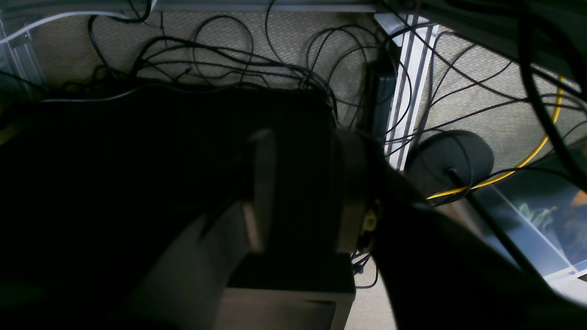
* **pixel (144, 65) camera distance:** 0.593 m
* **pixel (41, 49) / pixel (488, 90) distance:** 0.927 m
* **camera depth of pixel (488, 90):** 0.582 m
